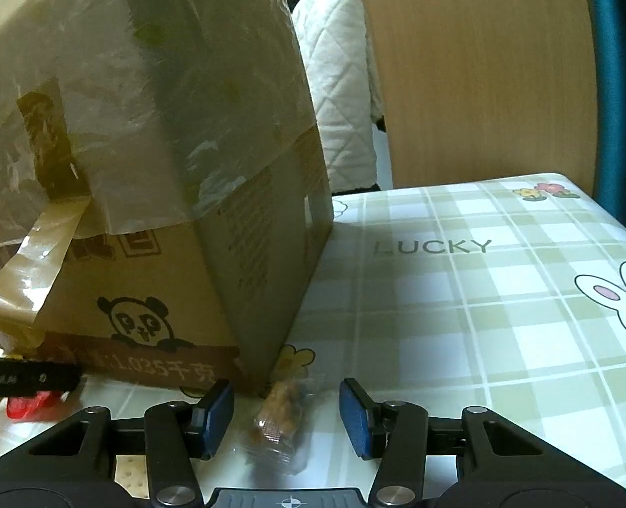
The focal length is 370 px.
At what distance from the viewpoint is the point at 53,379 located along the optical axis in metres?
0.176

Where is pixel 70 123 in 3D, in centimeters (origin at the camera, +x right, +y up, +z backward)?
(-9.3, 5.5, -11.8)

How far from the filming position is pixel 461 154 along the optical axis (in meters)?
0.496

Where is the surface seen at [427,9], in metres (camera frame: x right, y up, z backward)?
(0.156, 0.331, -0.405)

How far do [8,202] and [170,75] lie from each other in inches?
4.56

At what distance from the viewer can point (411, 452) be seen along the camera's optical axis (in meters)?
0.069

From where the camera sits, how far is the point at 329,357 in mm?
199

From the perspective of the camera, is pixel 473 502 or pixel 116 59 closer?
pixel 473 502

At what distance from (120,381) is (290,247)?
138mm

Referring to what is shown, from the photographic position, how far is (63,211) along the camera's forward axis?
0.432 ft

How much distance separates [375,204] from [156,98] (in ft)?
0.942

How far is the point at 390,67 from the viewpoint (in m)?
0.485

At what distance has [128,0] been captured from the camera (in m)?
0.093

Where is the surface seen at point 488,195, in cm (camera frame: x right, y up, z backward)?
(18.3, 6.5, -35.8)

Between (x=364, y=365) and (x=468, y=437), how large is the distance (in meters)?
0.116

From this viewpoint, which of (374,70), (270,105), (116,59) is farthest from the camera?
(374,70)

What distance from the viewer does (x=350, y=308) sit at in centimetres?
23.4

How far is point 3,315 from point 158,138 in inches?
3.38

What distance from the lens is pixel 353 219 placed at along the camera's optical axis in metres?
0.352

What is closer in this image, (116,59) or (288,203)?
(116,59)

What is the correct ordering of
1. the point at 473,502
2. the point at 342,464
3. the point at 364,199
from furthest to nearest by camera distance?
the point at 364,199 > the point at 342,464 > the point at 473,502

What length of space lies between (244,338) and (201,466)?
0.065 m

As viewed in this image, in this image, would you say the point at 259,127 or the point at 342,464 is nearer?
the point at 342,464
